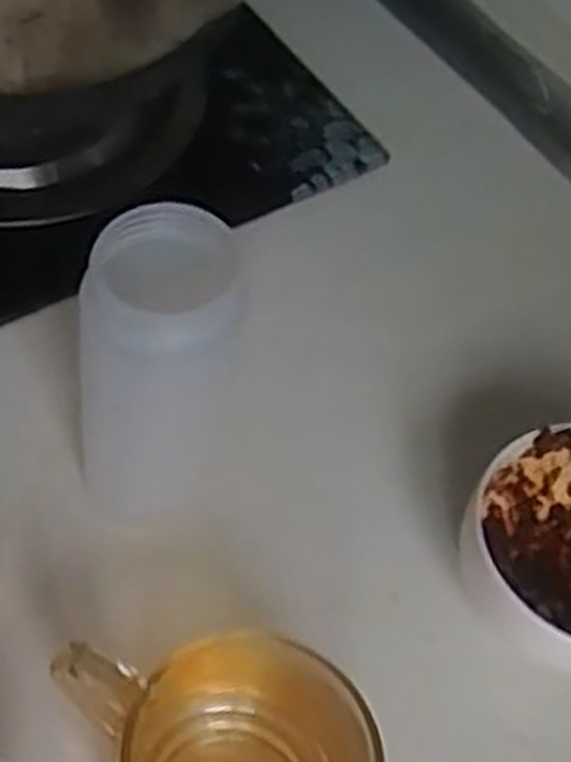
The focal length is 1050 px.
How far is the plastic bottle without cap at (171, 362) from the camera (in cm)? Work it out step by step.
Opposite edges: (180, 203), (116, 518)
Actual size ~ 12.9 cm
Apparent size = sqrt((180 - 116)**2 + (518 - 203)**2) = 321 px
Depth = focal length * actual size / apparent size = 1050 * 12.9 / 321 = 42.2 cm
